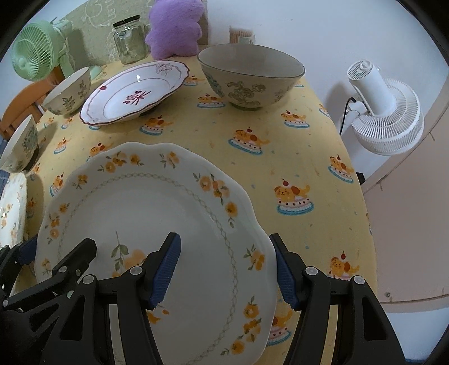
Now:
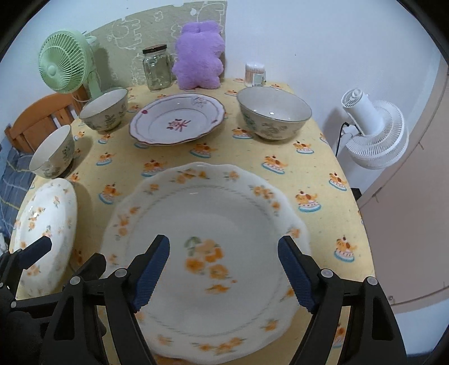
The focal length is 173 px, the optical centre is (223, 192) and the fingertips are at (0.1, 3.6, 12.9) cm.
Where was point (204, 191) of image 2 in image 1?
[136, 181]
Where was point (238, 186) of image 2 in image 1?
[179, 174]
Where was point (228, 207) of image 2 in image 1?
[165, 206]
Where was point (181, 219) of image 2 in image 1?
[110, 220]
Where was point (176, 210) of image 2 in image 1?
[106, 208]
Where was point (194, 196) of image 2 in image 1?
[125, 189]
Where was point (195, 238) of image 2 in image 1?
[122, 247]
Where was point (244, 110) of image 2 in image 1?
[204, 68]
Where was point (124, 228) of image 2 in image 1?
[55, 229]
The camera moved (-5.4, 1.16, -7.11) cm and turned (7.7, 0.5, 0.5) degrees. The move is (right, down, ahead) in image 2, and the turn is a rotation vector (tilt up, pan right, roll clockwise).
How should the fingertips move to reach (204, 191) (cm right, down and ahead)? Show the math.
Match in image 1: (136, 181)
Lens distortion: too large to triangulate
Estimated depth: about 20.9 cm
Right of the camera = (x - centre x) * depth / focal length = (204 - 223) * 20.9 / 173 = -2.3 cm
Down from the camera = (y - centre y) * depth / focal length = (191 - 192) * 20.9 / 173 = -0.1 cm
Offset = (right, down, depth) - fingertips = (-2.3, -0.1, 20.9) - (0.1, 3.6, 12.9) = (-2.4, -3.7, 8.0) cm
Would the fingertips close on that exact spot? no
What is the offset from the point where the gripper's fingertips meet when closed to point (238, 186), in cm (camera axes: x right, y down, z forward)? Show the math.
Match in image 1: (179, 174)
Lens distortion: small
With the camera's turn undone = (179, 174) rotated by (-7.7, -0.5, -0.5) degrees = (178, 198)
Shift in x = 178 - 238 = -60 px
Pixels from centre = 178 - 223 = -45 px
Depth = (focal length * move right - pixels from centre * move ahead) / shift = (173 * (-5.4) - (-45) * (-7.11)) / (-60) = (-934.2 - 319.95) / (-60) = -1254.15 / (-60) = 20.9 cm
Right of the camera = (x - centre x) * depth / focal length = (238 - 223) * 20.9 / 173 = 1.8 cm
Down from the camera = (y - centre y) * depth / focal length = (186 - 192) * 20.9 / 173 = -0.7 cm
Offset = (right, down, depth) - fingertips = (1.8, -0.7, 20.9) - (0.1, 3.6, 12.9) = (1.7, -4.3, 8.0) cm
Would the fingertips close on that exact spot? no
